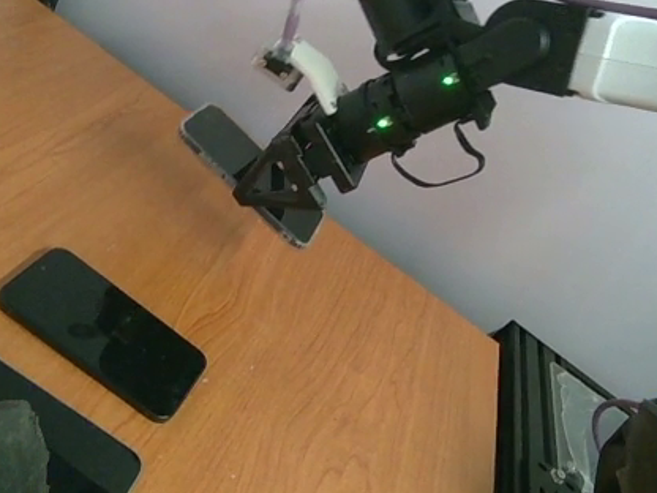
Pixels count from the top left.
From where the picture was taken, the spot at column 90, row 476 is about 37.2 centimeters away.
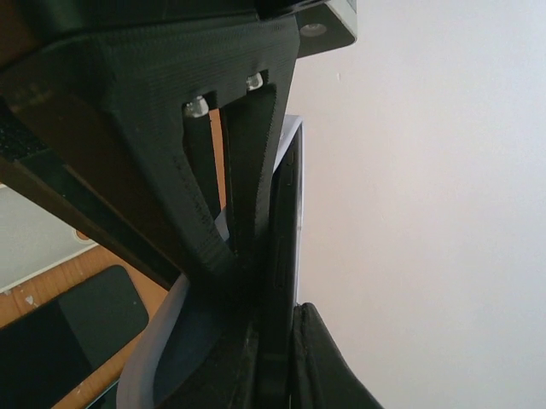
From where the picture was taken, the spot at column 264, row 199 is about 9.8 centimeters away.
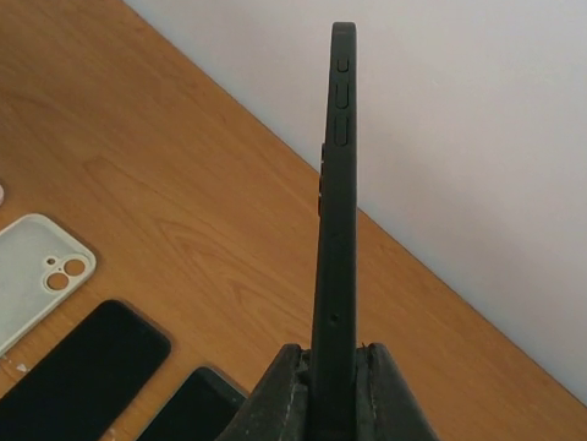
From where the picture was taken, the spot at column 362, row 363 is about 8.3 centimeters away.
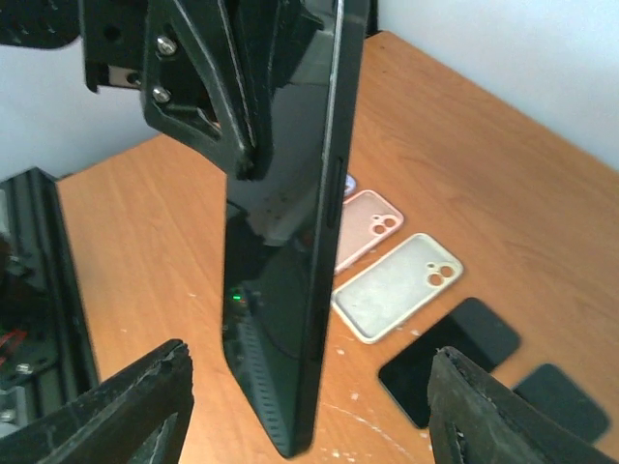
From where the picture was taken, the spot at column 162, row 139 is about 68.1 centimeters away.
